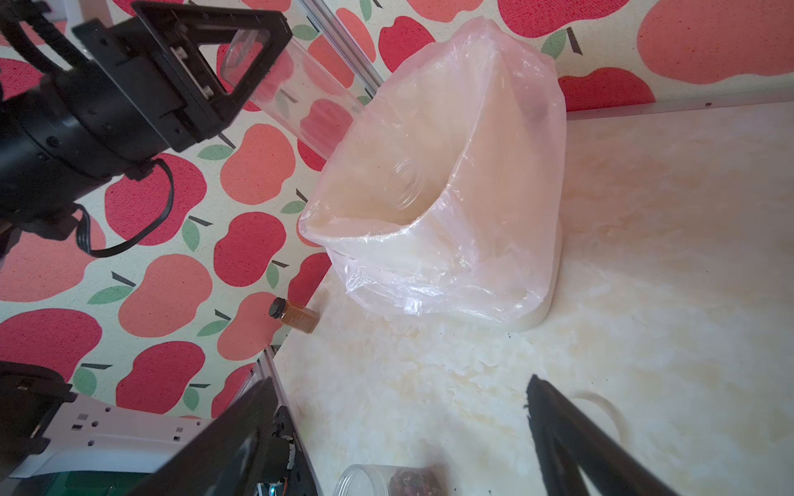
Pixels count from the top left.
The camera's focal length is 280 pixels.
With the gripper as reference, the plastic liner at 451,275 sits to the right.
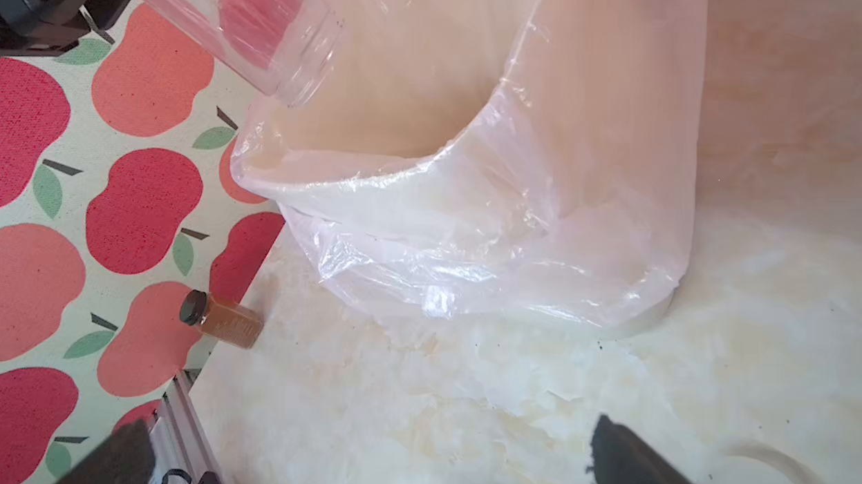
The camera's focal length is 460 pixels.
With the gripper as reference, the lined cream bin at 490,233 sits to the right.
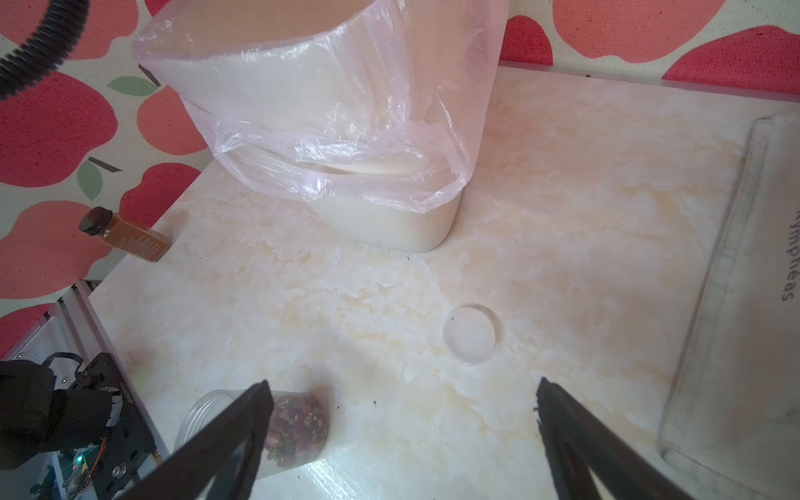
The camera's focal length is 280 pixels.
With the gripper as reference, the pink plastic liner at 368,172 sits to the left.
